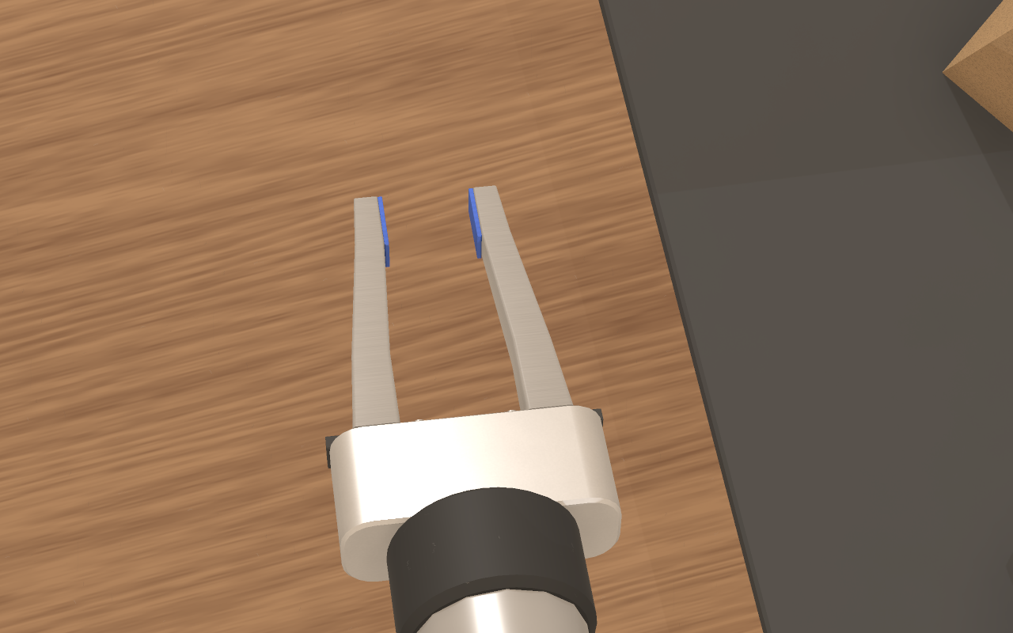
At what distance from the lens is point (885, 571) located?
108.3 centimetres

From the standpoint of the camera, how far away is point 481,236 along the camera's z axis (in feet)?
2.902

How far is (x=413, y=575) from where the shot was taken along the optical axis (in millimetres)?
754

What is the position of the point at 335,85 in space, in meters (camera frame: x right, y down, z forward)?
(-0.136, -0.185, 1.770)

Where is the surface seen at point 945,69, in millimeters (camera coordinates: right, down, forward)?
(214, -121, 1083)

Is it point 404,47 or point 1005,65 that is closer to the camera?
point 1005,65

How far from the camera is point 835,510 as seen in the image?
42.65 inches

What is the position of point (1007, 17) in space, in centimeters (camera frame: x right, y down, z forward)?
(22.4, -13.4, 99.4)

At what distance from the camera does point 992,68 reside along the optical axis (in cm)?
100.9

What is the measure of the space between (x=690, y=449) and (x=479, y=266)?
8.74 inches

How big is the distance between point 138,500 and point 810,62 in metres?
0.857

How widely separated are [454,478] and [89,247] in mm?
1038

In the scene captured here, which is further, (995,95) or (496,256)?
(995,95)

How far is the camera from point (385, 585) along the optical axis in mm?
1766

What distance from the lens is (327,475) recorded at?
176.7cm

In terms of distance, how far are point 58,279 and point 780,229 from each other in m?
0.843

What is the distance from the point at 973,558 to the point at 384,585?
0.763 m

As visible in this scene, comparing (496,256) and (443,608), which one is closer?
(443,608)

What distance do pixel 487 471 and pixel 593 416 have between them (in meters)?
0.048

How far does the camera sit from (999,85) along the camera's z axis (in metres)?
1.028

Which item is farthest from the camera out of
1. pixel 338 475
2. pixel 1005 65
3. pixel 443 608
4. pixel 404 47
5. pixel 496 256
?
pixel 404 47

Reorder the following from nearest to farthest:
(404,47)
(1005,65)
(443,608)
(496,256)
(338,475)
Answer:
(443,608)
(338,475)
(496,256)
(1005,65)
(404,47)

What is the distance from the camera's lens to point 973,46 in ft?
3.414
